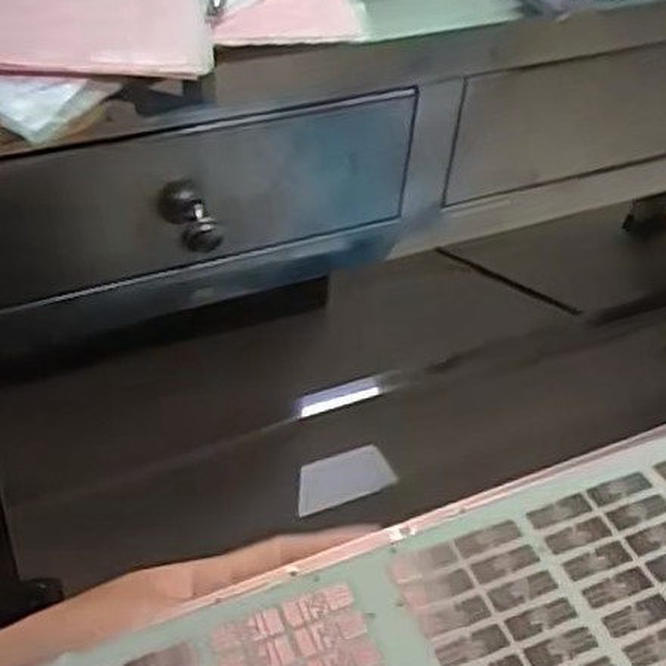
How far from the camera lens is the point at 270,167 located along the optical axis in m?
0.486

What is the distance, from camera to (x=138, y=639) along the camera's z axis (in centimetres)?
33.4

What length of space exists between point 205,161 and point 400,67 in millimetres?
112

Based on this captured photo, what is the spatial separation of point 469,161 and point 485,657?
1.016 feet

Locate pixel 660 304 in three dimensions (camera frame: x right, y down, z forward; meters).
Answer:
(0.470, -0.042, 1.362)

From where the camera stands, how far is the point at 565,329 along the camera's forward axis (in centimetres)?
126.8

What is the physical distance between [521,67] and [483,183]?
0.250 feet

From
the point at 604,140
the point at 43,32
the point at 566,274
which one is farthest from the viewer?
the point at 566,274

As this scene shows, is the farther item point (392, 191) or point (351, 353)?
point (351, 353)

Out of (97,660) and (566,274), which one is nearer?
(97,660)

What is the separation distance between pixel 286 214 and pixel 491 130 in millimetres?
132

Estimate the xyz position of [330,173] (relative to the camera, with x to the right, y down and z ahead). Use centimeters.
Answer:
(-0.1, -8.7, 50.6)

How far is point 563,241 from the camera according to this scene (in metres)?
1.738

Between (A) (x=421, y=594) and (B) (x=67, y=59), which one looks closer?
(A) (x=421, y=594)

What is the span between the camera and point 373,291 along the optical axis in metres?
1.489

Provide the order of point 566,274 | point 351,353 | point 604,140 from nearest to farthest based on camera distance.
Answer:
point 604,140 < point 351,353 < point 566,274

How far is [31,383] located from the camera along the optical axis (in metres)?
1.267

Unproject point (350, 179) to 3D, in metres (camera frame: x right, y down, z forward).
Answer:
(0.009, -0.085, 0.514)

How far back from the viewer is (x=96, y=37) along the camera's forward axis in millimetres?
399

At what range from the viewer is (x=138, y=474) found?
3.317 feet

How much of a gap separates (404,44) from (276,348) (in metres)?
1.051

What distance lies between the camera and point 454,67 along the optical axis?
496 mm

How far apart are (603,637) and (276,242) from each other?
0.278 m
